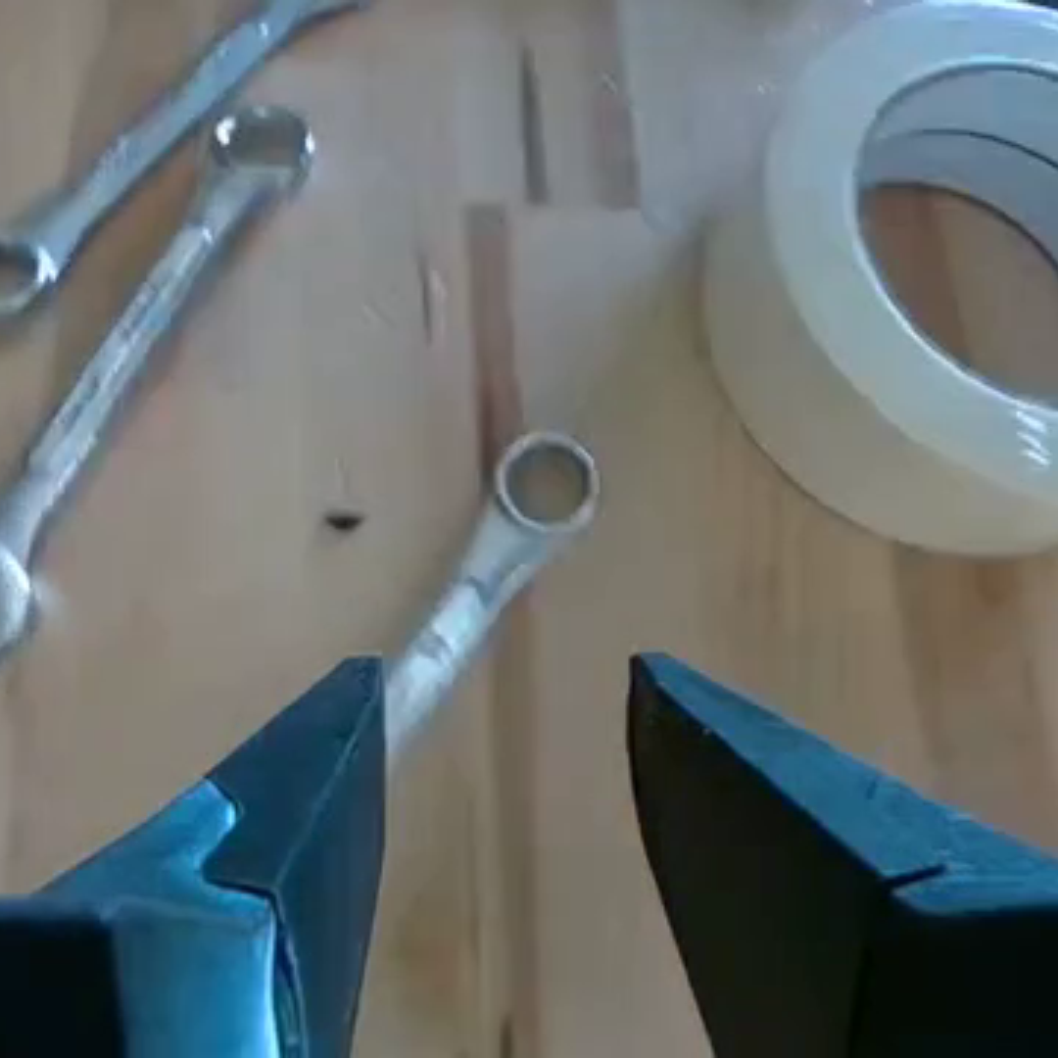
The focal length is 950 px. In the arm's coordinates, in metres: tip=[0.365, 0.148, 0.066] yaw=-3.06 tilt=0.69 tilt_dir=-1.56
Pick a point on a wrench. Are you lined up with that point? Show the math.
Wrench: at (483, 574)
Spot straight below the gripper: (455, 761)
Error right in the image ≈ 0.006 m
Error up in the image ≈ 0.036 m
Image right, in the arm's axes = (cos(yaw), sin(yaw)) = (cos(-3.06), sin(-3.06)) = (-0.997, -0.082)
Image up, in the arm's axes = (-sin(yaw), cos(yaw)) = (0.082, -0.997)
Move = error right × image right + error up × image up = 0.006 × (-0.997, -0.082) + 0.036 × (0.082, -0.997) = (-0.003, -0.036) m
New position = tip + move = (0.365, 0.148) + (-0.003, -0.036) = (0.362, 0.112) m
Distance to move = √((-0.003)² + (-0.036)²) = 0.036 m
Lined up (within 0.02 m)? 0.036 ≥ 0.02, so no
